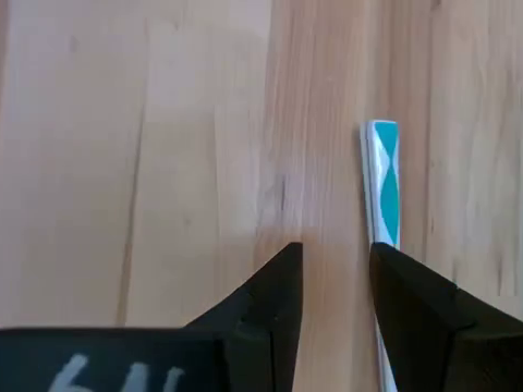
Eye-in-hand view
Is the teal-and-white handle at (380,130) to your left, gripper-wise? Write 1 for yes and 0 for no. 0
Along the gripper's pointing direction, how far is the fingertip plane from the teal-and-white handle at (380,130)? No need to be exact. ~52 millimeters
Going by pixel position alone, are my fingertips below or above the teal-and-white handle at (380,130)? below
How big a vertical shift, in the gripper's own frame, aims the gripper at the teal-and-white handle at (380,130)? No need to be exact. up: 30 millimeters
